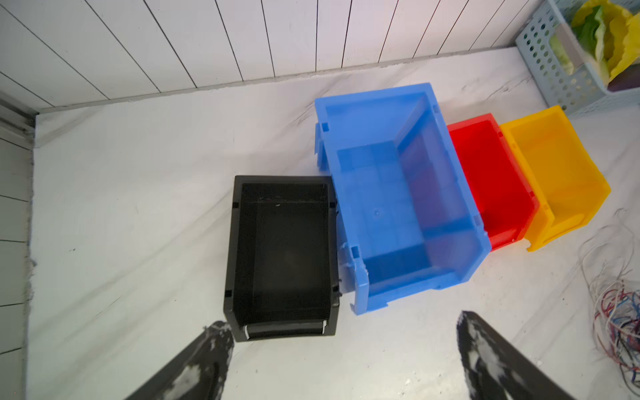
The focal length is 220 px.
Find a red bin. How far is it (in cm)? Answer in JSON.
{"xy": [492, 172], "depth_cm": 33.4}
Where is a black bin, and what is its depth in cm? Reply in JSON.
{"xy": [242, 242], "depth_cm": 26.2}
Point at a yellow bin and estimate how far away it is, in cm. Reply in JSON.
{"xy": [554, 166], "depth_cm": 35.7}
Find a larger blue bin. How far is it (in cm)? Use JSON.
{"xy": [381, 103], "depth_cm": 28.2}
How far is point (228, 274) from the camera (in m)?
0.236
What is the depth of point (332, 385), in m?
0.291
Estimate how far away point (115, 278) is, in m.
0.292
